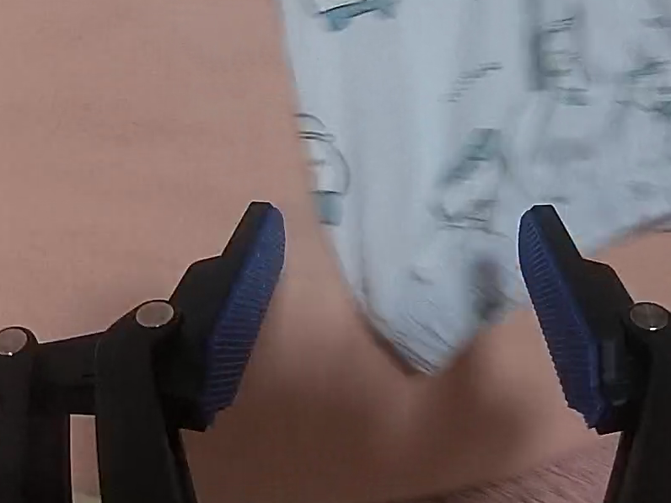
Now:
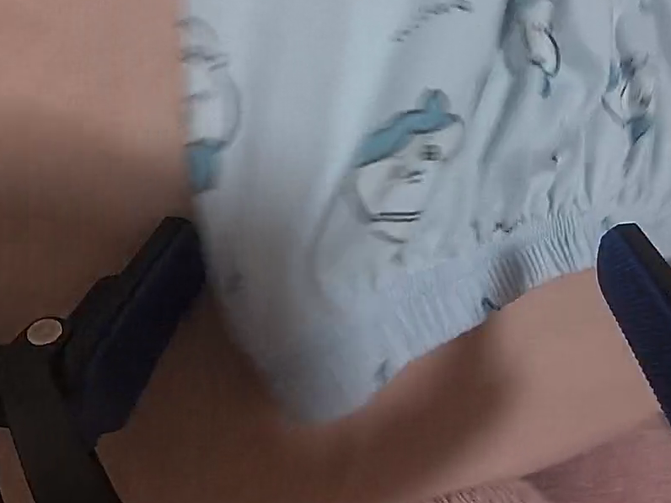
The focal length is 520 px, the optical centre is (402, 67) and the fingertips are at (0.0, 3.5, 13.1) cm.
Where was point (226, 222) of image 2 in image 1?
[350, 244]
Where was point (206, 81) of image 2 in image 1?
[321, 153]
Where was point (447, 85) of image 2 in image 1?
[494, 123]
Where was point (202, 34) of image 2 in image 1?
[312, 123]
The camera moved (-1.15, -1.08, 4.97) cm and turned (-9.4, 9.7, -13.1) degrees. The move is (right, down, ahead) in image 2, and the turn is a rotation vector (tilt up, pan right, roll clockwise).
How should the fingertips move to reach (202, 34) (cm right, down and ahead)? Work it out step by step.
In image 1: (312, 123)
Lens distortion: too large to triangulate
Depth ≈ 12.4 cm
Right of the camera ≈ -5.0 cm
Down from the camera ≈ -0.8 cm
Offset = (right, down, depth) − fingertips = (-5.0, -0.8, 12.4) − (0.0, 3.5, 13.1) = (-5.0, -4.3, -0.7) cm
Is that point where the fingertips would close? no
